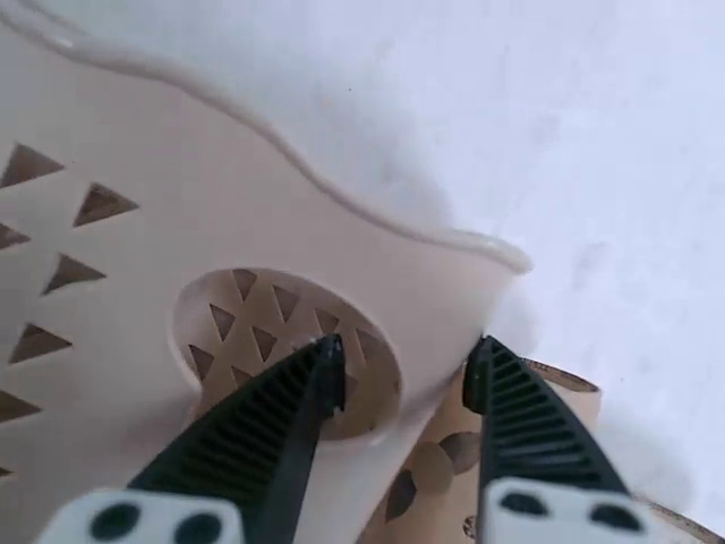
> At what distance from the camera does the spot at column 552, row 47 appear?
That's 176 millimeters.
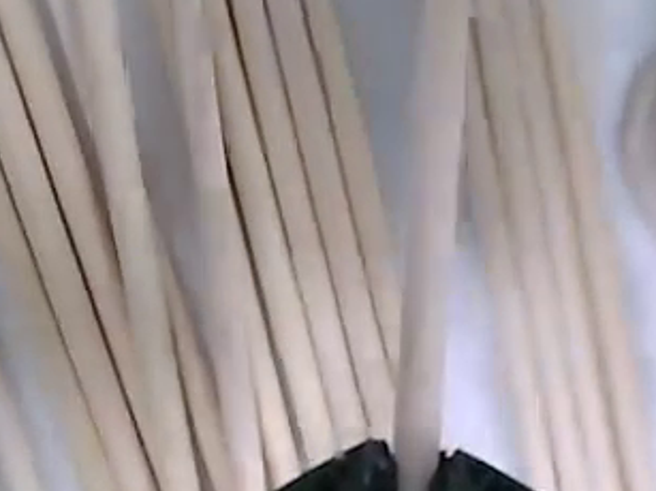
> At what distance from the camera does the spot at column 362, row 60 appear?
That's 180 millimeters.
